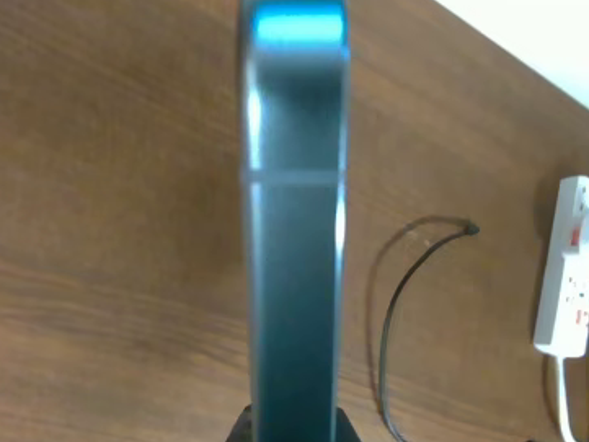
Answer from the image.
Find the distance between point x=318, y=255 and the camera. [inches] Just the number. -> 2.1
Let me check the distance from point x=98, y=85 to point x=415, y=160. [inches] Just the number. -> 11.7
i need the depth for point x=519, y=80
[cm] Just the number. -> 60.9
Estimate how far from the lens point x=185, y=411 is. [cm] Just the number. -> 39.4
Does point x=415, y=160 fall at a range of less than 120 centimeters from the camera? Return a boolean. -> True
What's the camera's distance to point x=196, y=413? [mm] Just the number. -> 398
